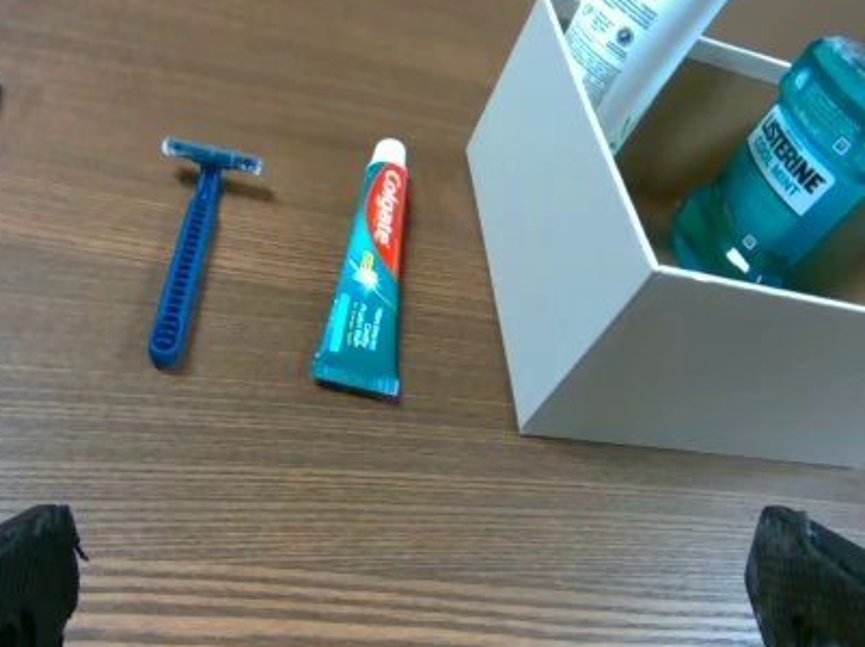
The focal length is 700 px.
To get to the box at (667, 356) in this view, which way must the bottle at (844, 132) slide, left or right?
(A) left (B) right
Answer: (A)
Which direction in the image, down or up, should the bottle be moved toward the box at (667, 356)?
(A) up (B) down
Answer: (B)
